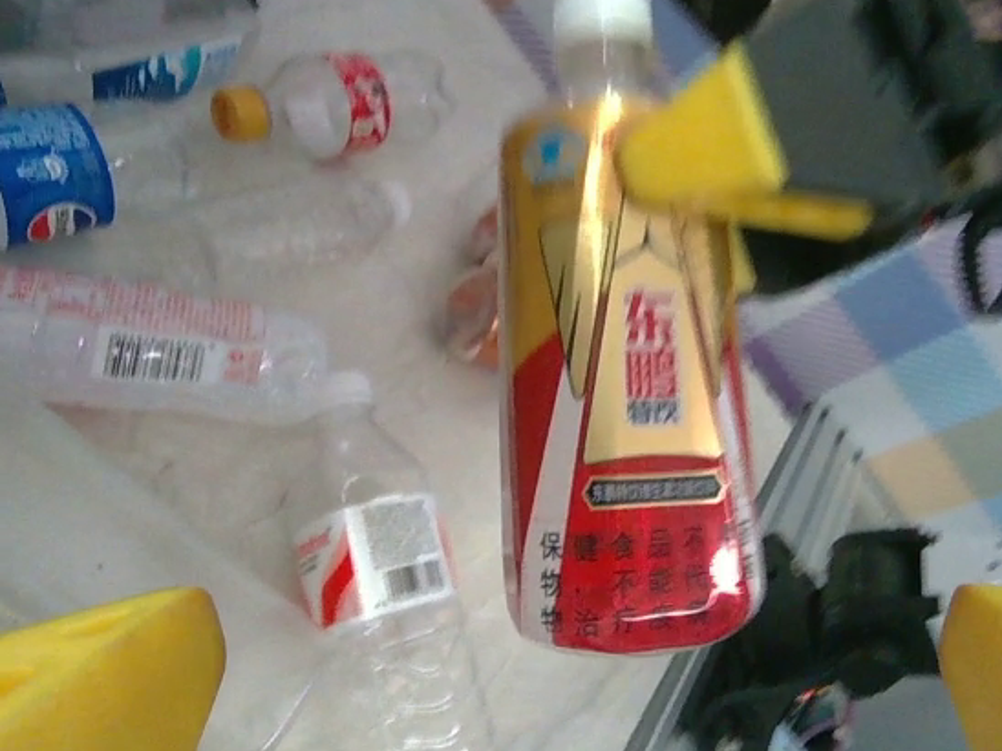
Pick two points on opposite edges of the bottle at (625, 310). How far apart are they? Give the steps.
True span ≈ 6.2 cm
Endpoints: (500, 318), (732, 305)
Span in pixels = sqrt((732 - 500)^2 + (318 - 305)^2) = 232 px
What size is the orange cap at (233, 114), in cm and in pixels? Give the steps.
True span ≈ 3.2 cm
Endpoints: (213, 114), (269, 114)
Span in pixels = 269 - 213 = 56 px
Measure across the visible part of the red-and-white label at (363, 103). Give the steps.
True span ≈ 5.7 cm
Endpoints: (355, 53), (371, 149)
Span in pixels = sqrt((371 - 355)^2 + (149 - 53)^2) = 97 px
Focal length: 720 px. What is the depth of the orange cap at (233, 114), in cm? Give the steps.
Distance from the camera = focal length * true span / span in pixels = 720 * 3.2 / 56 = 41.1 cm
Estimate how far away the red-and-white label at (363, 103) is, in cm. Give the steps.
Distance from the camera = focal length * true span / span in pixels = 720 * 5.7 / 97 = 42.3 cm
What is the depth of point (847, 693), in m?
0.446
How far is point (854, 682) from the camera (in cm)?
43.3
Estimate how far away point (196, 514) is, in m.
0.325
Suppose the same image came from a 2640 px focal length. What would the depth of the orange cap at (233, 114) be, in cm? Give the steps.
Distance from the camera = focal length * true span / span in pixels = 2640 * 3.2 / 56 = 150.9 cm
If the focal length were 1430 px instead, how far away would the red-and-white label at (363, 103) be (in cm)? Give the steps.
Distance from the camera = focal length * true span / span in pixels = 1430 * 5.7 / 97 = 84.0 cm
